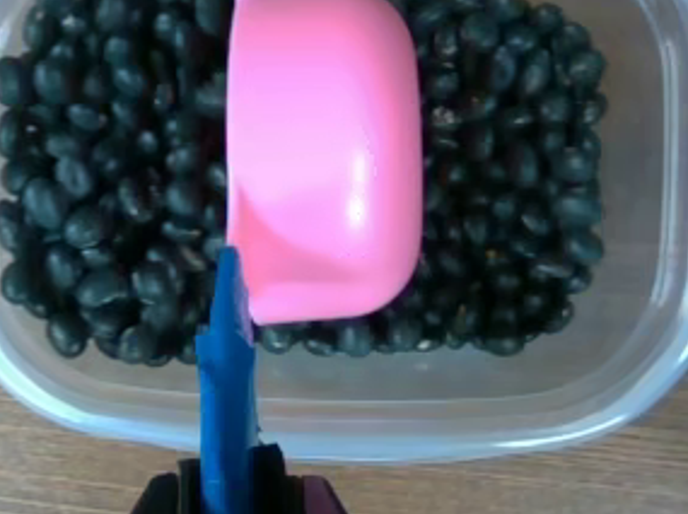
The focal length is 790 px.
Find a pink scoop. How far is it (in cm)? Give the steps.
Location: (327, 172)
Endpoints: (228, 149), (421, 149)
Size in pixels = 421 - 228 = 193 px
Real size ~ 3.5 cm
Distance from the camera = focal length * real size / size in pixels = 790 * 3.5 / 193 = 14.3 cm
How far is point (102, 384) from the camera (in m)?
0.17
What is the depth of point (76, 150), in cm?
17.3
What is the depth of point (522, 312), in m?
0.19
